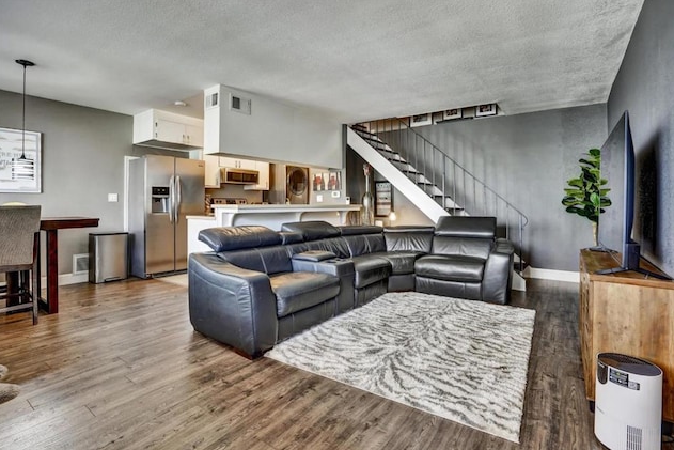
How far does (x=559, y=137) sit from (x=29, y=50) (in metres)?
6.60

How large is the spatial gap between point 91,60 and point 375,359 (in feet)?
12.6

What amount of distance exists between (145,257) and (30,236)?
2.06 metres

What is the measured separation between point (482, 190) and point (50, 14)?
19.5 feet

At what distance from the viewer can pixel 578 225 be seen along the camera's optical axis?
5353 millimetres

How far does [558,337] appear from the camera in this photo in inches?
116

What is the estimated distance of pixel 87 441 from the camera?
5.36ft

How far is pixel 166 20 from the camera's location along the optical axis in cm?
275

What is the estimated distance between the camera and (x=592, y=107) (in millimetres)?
5173

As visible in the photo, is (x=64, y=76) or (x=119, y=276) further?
(x=119, y=276)

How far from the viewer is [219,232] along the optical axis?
3366 mm

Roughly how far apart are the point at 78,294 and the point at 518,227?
638 centimetres

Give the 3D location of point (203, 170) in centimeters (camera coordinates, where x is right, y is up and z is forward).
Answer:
(-224, 91, 595)

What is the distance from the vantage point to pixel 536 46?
3225mm

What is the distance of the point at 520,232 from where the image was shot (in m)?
5.69

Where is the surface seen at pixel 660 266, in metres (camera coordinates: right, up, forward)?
(1.97, -0.25, 2.17)

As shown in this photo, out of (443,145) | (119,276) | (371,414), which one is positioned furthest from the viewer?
(443,145)

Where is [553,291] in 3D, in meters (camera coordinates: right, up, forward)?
(2.81, -0.86, 4.61)

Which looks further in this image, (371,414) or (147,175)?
(147,175)

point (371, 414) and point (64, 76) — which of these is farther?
point (64, 76)

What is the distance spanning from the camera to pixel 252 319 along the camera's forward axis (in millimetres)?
2499

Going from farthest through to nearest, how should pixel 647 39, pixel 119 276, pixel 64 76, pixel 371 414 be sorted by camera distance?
pixel 119 276
pixel 64 76
pixel 647 39
pixel 371 414

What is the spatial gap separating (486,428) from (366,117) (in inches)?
197
